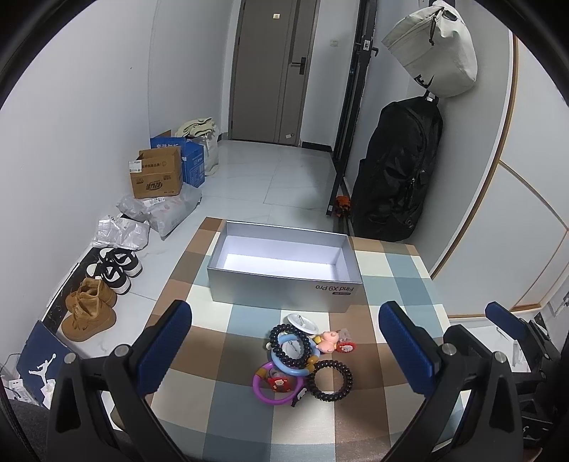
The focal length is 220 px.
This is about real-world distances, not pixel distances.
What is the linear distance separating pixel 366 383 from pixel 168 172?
1.123 m

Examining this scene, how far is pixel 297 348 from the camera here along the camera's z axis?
23.4 centimetres

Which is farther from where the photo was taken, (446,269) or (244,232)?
(446,269)

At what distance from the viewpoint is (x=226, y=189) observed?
4.558ft

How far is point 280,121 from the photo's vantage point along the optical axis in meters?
2.218

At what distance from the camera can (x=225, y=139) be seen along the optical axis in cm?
237.0

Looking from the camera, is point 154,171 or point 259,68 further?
point 259,68

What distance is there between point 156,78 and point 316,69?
5.485 feet

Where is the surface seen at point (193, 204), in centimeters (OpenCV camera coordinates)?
(-50.4, -21.1, 114.0)

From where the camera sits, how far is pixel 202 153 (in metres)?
1.312

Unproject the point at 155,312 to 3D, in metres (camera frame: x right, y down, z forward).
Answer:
(-0.168, 0.092, 0.240)

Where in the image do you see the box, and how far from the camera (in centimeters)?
(285,288), 25.1 centimeters

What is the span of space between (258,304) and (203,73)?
2.059 metres

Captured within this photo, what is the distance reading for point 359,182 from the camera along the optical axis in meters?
0.673

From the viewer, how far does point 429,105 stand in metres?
0.404

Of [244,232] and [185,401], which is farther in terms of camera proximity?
[244,232]

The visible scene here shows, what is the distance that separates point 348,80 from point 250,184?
4.650 ft

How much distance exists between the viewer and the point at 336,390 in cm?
19.7
